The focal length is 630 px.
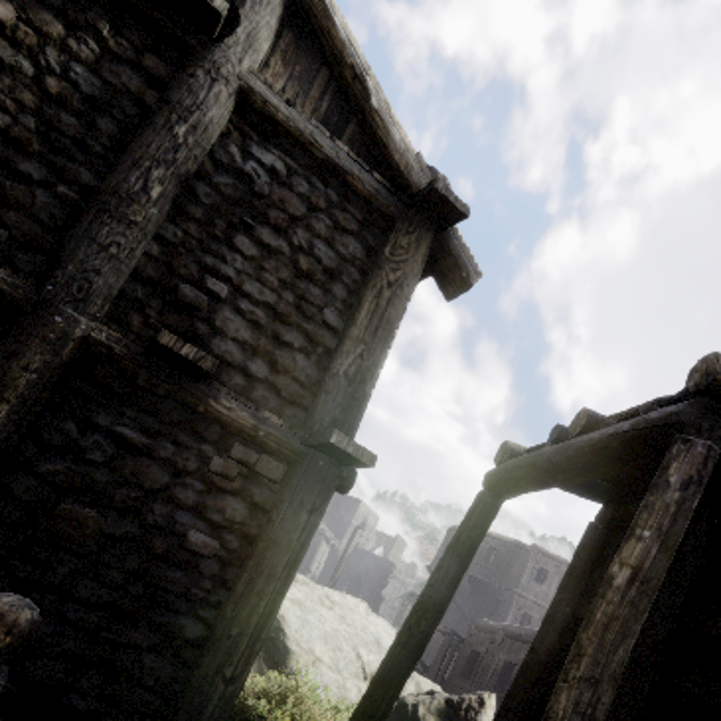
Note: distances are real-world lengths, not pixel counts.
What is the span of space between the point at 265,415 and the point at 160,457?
0.97 meters

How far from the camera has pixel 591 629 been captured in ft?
15.1

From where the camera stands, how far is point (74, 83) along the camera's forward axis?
19.8 ft

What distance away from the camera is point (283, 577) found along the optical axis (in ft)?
18.8

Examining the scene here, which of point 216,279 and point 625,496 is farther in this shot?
point 625,496

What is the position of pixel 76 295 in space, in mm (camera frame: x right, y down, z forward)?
(-2215, -461, 5464)

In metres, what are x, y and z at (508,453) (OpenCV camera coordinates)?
(2.26, 1.44, 9.35)

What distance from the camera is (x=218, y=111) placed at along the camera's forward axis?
253 inches

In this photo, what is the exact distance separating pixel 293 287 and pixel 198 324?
1038 mm

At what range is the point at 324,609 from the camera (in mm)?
14417

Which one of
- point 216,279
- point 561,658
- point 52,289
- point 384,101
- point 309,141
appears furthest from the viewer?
point 561,658

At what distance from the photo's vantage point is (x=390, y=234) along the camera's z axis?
23.3ft

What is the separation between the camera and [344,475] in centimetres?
620

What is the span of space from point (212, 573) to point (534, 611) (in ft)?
103

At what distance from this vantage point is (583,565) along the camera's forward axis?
30.4 ft

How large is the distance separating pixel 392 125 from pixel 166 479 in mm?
4392

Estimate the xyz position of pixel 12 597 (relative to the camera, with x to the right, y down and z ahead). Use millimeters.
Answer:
(-1672, 1170, 3173)

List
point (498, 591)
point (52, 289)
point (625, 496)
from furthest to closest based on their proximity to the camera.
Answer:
point (498, 591), point (625, 496), point (52, 289)

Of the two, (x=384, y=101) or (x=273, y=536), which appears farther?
(x=384, y=101)

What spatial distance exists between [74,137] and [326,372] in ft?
9.33

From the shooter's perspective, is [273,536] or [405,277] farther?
[405,277]

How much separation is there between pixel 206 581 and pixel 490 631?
1611cm

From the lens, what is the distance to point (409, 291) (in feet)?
22.9
